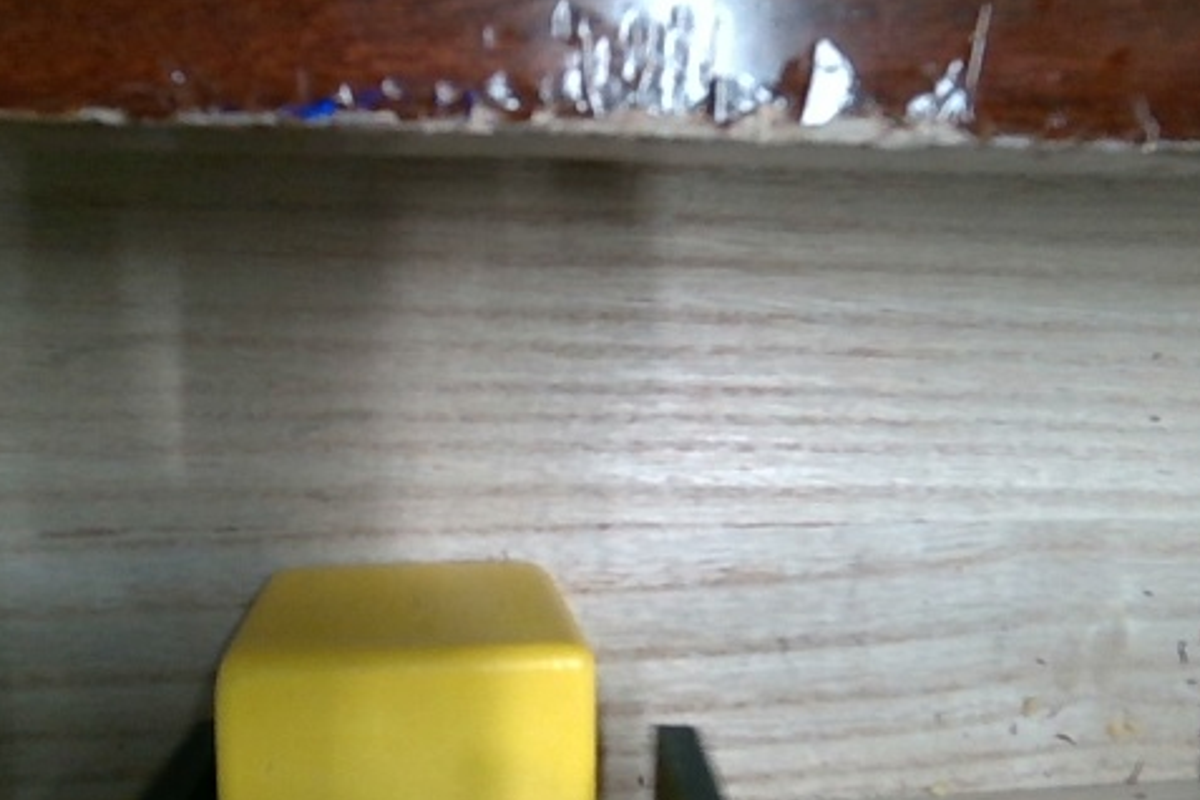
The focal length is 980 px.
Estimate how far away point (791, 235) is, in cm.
17.7
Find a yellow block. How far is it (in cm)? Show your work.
Location: (403, 703)
Edges: (219, 791), (596, 778)
Size in pixels = √((596 - 219)² + (791 - 778)²) = 377 px
Physical size ≈ 5.0 cm
Depth = focal length · physical size / size in pixels = 980 · 5.0 / 377 = 13.0 cm
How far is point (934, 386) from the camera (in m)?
0.183
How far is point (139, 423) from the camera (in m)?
0.167
